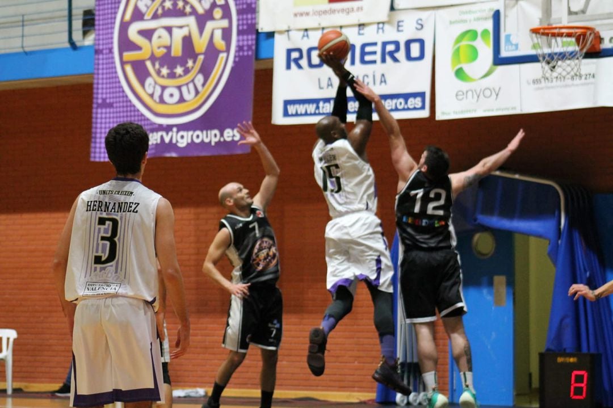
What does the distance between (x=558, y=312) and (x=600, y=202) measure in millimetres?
1587

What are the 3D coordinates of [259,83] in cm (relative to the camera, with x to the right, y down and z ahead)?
(-61, -157, 1973)

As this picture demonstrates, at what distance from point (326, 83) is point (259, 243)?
3.07 m

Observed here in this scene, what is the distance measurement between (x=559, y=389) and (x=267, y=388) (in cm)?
308

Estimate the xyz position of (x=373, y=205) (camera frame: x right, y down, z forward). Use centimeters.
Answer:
(57, 1, 1301)

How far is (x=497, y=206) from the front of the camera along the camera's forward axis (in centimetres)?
1664

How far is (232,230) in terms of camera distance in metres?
14.3

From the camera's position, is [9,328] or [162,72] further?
[9,328]

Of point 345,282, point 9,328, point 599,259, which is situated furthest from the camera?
point 9,328

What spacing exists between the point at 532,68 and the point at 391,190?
132 inches

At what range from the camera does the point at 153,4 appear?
18.3 m

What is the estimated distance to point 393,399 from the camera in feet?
55.9

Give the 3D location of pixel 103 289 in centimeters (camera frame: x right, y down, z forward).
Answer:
(-98, 41, 738)

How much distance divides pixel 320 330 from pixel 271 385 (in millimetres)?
2197

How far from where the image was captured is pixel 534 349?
1951 centimetres

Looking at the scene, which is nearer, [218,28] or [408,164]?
[408,164]

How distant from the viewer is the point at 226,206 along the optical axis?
14.5m

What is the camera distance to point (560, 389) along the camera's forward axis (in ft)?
48.8

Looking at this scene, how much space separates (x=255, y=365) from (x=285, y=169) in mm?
2486

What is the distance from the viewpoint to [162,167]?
20.4 meters

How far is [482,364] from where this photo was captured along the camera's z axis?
16.9m

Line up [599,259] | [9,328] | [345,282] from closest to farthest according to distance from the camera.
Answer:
[345,282] < [599,259] < [9,328]

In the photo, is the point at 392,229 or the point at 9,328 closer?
the point at 392,229
